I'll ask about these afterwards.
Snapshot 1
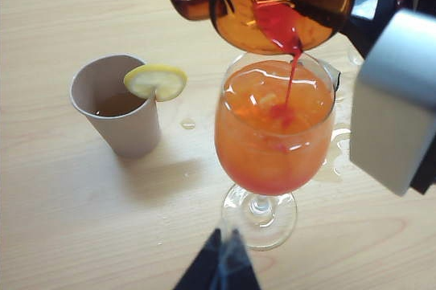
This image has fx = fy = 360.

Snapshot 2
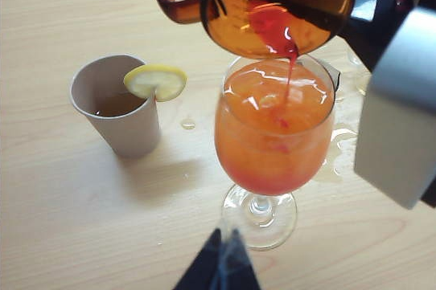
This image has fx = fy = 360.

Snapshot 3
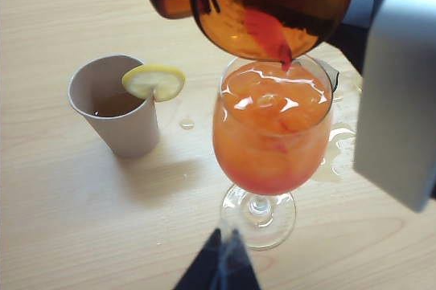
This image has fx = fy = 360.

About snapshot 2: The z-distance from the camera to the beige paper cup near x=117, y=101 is 15.2 in.
